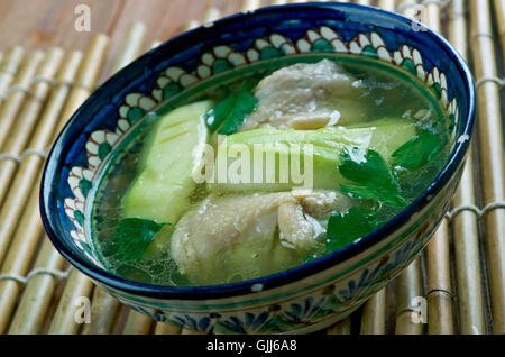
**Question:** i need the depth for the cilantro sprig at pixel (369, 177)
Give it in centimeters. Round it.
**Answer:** 34 centimeters

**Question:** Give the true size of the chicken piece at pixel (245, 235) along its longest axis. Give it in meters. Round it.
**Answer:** 0.07 meters

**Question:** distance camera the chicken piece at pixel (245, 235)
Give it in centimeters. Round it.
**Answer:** 34 centimeters

